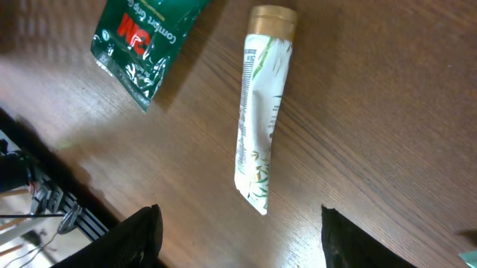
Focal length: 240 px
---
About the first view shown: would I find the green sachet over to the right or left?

left

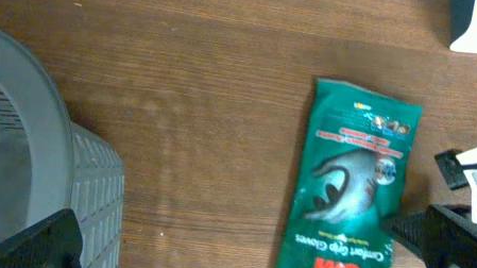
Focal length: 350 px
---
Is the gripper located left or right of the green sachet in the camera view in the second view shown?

left

